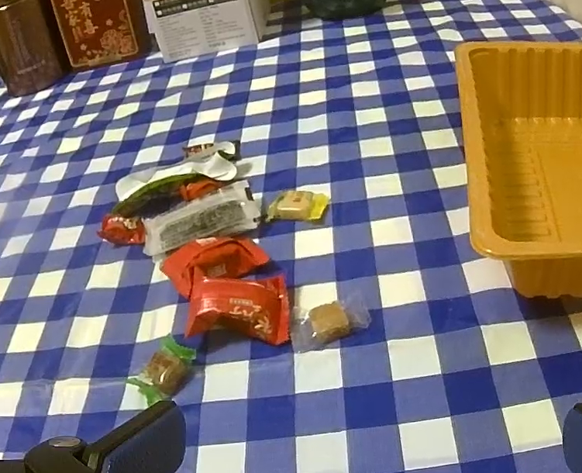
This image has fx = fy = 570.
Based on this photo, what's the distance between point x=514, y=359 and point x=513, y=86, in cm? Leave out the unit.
27.3
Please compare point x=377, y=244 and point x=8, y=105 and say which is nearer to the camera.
point x=377, y=244
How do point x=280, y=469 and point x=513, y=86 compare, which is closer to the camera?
point x=280, y=469
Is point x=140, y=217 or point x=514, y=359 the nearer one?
point x=514, y=359
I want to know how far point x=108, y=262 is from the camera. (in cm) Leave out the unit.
44.8
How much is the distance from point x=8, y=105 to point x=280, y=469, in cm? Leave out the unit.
70.1
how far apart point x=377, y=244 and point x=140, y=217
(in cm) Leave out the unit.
20.4
